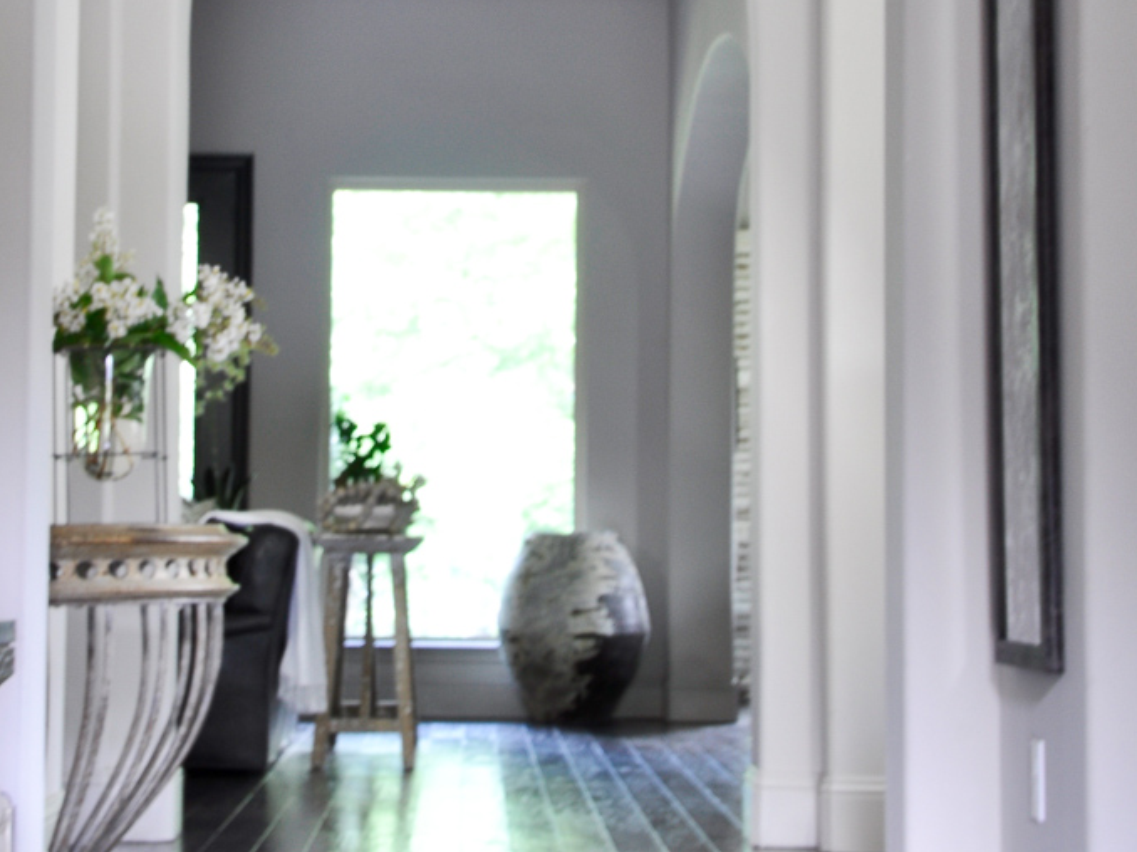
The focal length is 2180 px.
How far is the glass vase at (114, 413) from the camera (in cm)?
494.9
